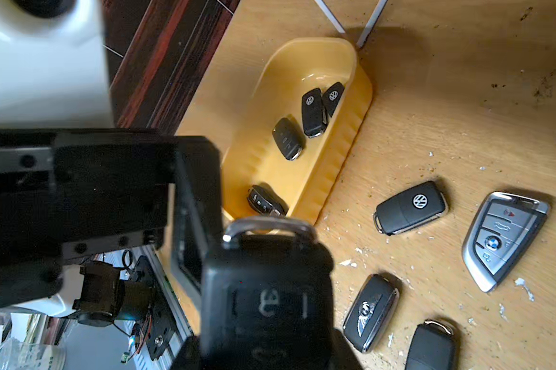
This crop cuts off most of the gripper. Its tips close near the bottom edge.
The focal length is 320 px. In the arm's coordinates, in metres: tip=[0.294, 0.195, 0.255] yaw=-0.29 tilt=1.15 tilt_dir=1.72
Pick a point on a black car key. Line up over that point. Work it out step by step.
Black car key: at (430, 357)
Going straight down, the gripper lands at: (471, 357)
Error right in the image ~ -0.027 m
Error up in the image ~ -0.001 m
Image right, in the arm's axes = (cos(yaw), sin(yaw)) = (cos(-0.29), sin(-0.29)) = (0.958, -0.286)
Image up, in the arm's axes = (-sin(yaw), cos(yaw)) = (0.286, 0.958)
Move = error right * image right + error up * image up = -0.027 * (0.958, -0.286) + (-0.001) * (0.286, 0.958) = (-0.026, 0.007) m
New position = tip + move = (0.294, 0.195) + (-0.026, 0.007) = (0.268, 0.202) m
Distance to move = sqrt((-0.026)**2 + 0.007**2) = 0.027 m
Lined up already (within 0.02 m)? 0.027 >= 0.02, so no
